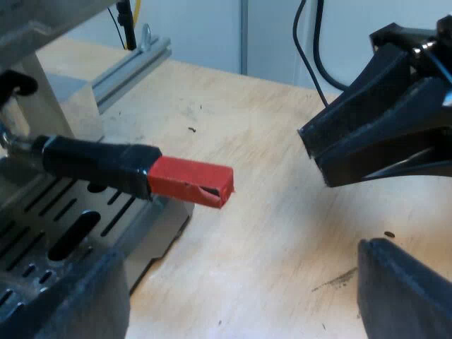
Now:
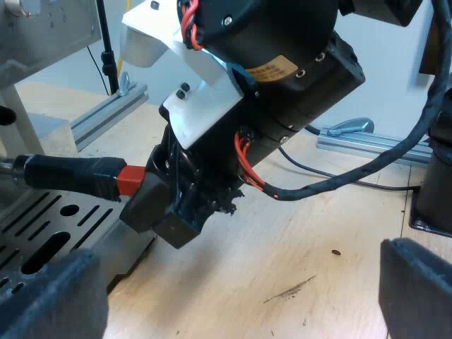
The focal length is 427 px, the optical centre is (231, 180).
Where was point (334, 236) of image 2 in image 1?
[386, 216]
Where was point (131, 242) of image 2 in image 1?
[166, 222]
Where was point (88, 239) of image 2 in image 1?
[120, 220]
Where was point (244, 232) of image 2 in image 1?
[285, 209]
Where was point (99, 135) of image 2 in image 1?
[121, 95]
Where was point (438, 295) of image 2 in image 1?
on the gripper
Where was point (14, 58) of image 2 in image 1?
[36, 19]
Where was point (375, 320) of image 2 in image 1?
hidden
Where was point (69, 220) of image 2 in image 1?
[98, 198]
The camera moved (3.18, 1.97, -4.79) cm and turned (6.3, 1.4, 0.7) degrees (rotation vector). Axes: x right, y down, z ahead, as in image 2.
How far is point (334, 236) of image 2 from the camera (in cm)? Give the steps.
Same point in image 1: (386, 216)
Lens distortion: small
Corrected for the turn = (386, 216) rotated by (-6.3, -1.4, -0.7) degrees = (377, 262)
Shift in x = 377 - 334 = 43 px
Pixels from centre = 377 - 231 = 146 px
Depth = (focal length * move right - pixels from centre * move ahead) / shift = (427 * 3.18 - 146 * (-4.79)) / 43 = (1357.86 - (-699.34)) / 43 = 2057.2 / 43 = 47.8 cm
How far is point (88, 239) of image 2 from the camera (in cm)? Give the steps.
Same point in image 1: (120, 220)
Lens distortion: small
Corrected for the turn = (120, 220) rotated by (-6.3, -1.4, -0.7) degrees = (108, 270)
Shift in y = 270 - 239 = 31 px
Pixels from centre = 270 - 180 = 90 px
Depth = (focal length * move down - pixels from centre * move ahead) / shift = (427 * 1.97 - 90 * (-4.79)) / 31 = (841.19 - (-431.1)) / 31 = 1272.29 / 31 = 41.0 cm
